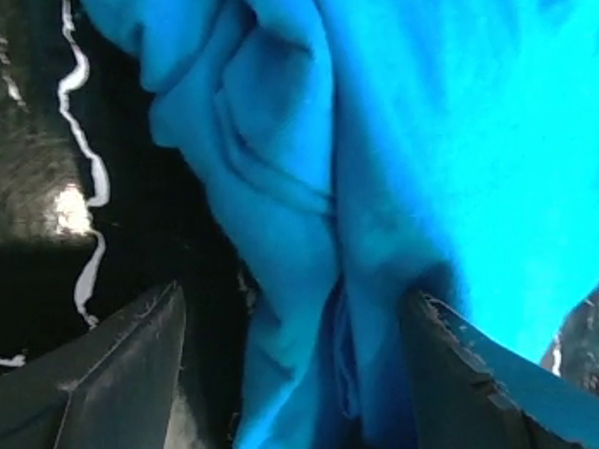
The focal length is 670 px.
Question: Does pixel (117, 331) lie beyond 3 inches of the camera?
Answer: Yep

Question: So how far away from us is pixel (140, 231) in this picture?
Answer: 5.7 inches

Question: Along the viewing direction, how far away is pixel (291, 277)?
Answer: 5.4 inches

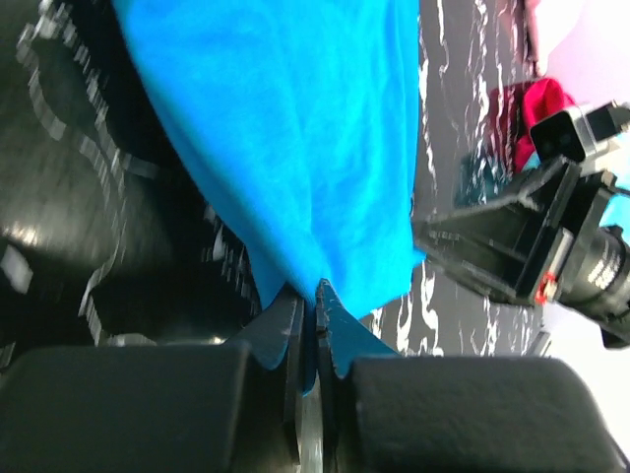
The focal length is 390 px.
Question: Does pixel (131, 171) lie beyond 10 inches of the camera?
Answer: Nope

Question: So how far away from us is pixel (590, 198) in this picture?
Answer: 9.4 inches

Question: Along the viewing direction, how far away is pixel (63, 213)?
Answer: 4.5 inches

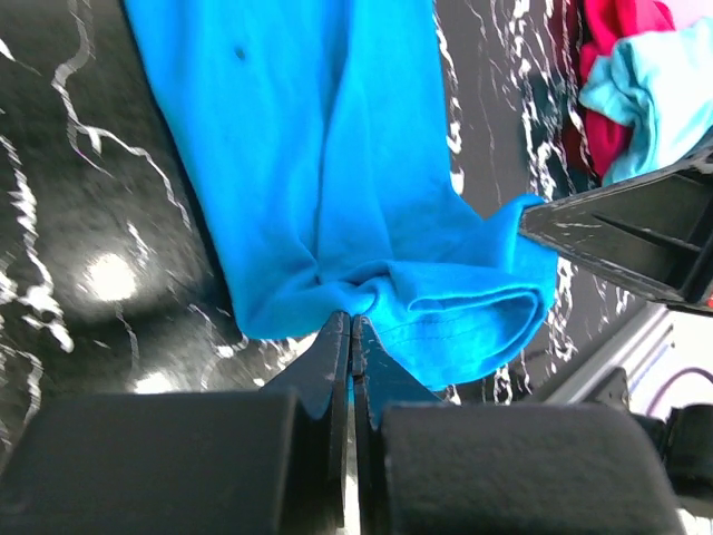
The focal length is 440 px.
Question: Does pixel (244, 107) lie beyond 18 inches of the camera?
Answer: Nope

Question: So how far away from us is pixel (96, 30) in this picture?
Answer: 7.0 inches

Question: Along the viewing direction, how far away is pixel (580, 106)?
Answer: 17.9 inches

